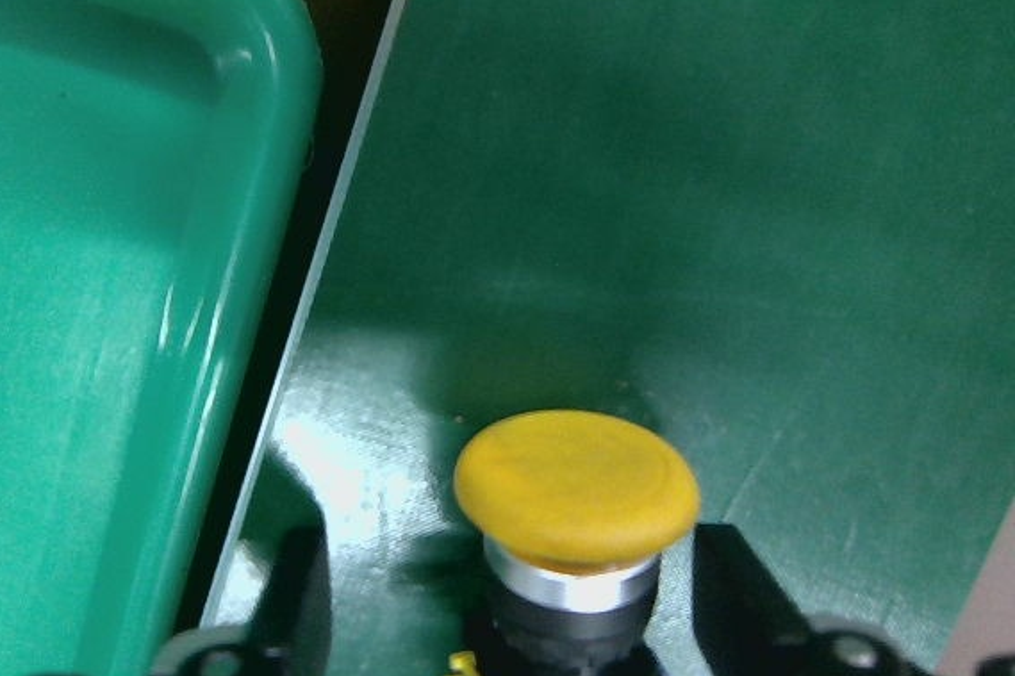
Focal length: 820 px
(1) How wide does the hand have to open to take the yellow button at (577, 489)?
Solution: 4 centimetres
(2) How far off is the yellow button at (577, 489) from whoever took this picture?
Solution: 13 centimetres
